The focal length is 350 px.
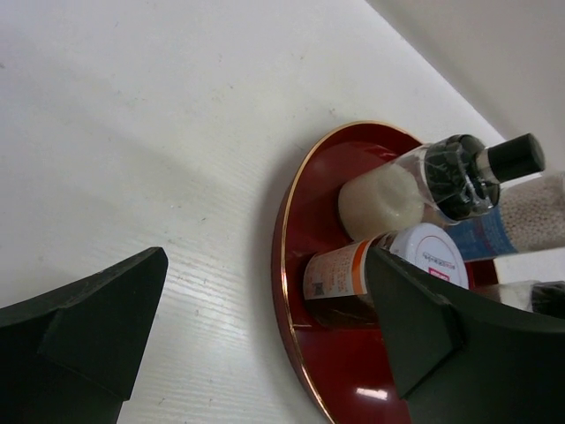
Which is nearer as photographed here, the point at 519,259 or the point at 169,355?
the point at 169,355

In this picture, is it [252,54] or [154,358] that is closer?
[154,358]

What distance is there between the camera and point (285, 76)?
12.47 inches

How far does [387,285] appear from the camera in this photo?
0.12 meters

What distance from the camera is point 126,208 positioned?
0.679 ft

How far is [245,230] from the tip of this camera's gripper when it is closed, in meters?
0.10

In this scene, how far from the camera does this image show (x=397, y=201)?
251 millimetres

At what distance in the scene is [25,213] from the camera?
0.582ft

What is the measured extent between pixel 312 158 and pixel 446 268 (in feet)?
0.47

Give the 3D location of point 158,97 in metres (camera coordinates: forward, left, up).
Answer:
(0.238, 0.082, 0.083)

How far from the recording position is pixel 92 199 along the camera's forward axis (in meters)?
0.20

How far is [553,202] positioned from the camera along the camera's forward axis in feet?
0.83

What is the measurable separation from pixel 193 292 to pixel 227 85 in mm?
165

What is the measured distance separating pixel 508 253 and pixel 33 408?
1.073ft

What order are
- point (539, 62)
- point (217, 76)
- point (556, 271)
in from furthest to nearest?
point (556, 271), point (539, 62), point (217, 76)

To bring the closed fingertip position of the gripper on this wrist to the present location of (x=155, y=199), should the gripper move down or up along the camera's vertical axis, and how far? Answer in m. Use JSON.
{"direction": "up", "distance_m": 0.028}

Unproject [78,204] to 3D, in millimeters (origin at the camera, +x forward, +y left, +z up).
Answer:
(192, 111, 7)

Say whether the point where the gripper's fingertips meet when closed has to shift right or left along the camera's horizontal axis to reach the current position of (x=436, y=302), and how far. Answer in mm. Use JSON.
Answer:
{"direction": "right", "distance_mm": 45}

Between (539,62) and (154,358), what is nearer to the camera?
(154,358)

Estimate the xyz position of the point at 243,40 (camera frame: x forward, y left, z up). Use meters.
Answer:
(0.299, 0.029, 0.154)

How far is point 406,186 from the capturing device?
0.801ft

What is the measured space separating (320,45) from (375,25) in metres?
0.13

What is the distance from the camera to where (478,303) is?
84mm

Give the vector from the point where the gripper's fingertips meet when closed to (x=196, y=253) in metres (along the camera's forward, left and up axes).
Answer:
(0.075, 0.047, -0.007)

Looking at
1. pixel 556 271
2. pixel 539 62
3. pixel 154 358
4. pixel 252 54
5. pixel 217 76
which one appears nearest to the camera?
pixel 154 358

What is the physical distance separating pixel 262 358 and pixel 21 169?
182mm

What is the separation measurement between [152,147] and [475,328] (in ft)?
0.69
